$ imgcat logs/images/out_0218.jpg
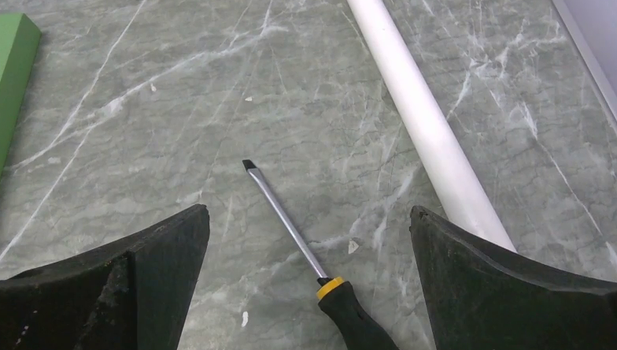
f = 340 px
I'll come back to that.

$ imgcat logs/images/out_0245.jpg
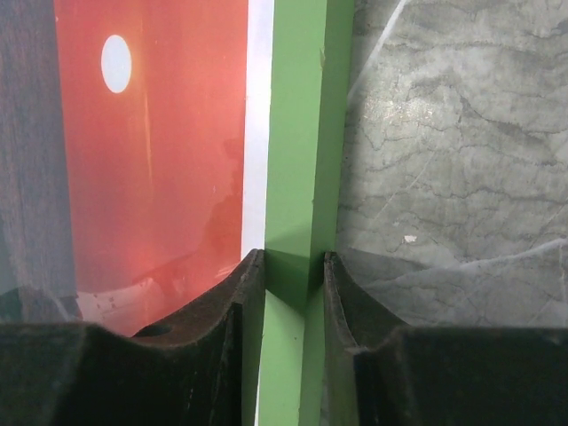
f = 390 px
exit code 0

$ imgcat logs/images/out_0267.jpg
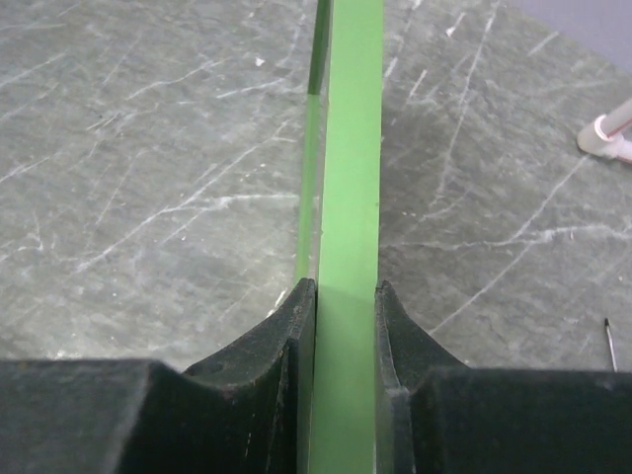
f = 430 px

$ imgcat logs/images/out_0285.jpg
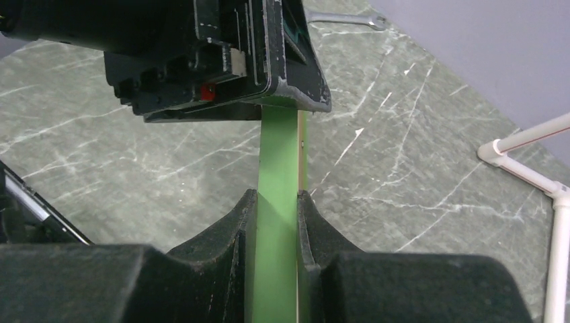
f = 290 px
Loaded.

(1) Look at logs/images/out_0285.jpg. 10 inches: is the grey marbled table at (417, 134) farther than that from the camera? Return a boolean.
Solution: True
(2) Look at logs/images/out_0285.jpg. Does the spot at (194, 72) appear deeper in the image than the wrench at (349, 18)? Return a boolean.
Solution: False
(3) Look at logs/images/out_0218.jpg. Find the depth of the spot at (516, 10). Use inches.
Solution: About 11.5 inches.
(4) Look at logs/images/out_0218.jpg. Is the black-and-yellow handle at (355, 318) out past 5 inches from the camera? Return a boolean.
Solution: True
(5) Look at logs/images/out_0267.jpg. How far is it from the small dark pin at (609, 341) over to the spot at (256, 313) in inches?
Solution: About 15.9 inches.
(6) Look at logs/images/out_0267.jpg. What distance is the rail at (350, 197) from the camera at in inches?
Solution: About 5.9 inches.
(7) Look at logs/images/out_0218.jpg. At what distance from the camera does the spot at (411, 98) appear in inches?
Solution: About 8.9 inches.
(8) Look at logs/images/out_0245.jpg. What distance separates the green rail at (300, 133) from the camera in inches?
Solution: About 5.1 inches.
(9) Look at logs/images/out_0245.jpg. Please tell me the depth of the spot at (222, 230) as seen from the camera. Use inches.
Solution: About 6.8 inches.
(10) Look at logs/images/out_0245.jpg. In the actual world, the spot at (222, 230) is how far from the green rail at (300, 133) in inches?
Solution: About 2.5 inches.
